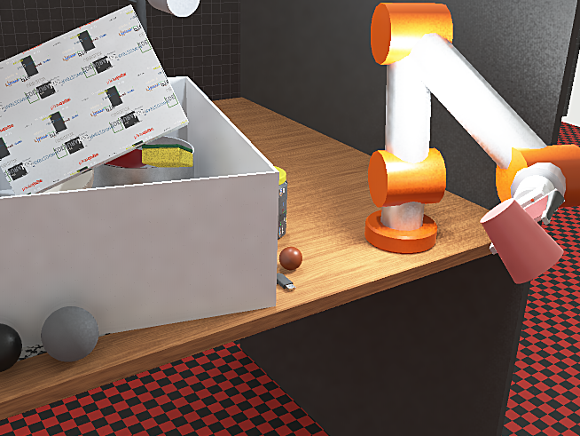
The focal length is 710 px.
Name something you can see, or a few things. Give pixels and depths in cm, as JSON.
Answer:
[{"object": "sponge", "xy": [167, 155], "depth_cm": 120.0}, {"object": "cup", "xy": [521, 241], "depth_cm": 88.2}]

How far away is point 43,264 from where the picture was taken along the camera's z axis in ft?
3.08

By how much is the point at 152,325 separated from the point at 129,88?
1.298ft

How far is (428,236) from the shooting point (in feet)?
4.16

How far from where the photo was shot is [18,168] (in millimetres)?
1153

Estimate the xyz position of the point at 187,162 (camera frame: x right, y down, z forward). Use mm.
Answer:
(-180, -97, 1255)

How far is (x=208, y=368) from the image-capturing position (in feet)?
8.23

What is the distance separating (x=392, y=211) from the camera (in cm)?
127.0

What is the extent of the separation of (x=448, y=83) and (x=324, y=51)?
734 millimetres

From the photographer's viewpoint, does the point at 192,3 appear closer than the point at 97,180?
No

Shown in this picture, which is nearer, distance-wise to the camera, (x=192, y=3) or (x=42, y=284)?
(x=42, y=284)

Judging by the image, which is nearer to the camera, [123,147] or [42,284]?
[42,284]

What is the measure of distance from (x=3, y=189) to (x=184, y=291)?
2.120 feet

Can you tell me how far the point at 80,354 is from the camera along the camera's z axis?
3.035 feet

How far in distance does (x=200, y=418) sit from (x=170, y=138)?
1.14m

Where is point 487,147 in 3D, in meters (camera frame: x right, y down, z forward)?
(0.320, -0.114, 1.138)

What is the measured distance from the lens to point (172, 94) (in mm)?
1175

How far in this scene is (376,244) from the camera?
4.207 feet
